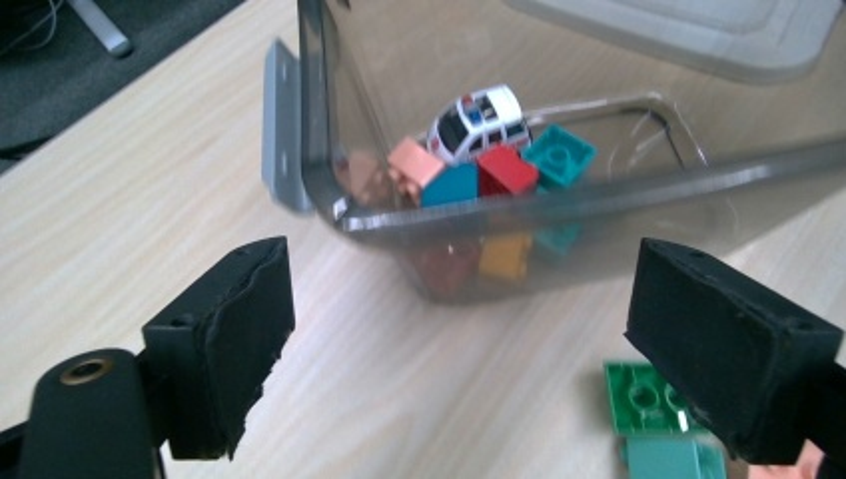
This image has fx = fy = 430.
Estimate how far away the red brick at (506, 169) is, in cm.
24.5
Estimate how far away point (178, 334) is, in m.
0.063
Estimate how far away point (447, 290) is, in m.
0.224
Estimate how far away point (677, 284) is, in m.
0.083
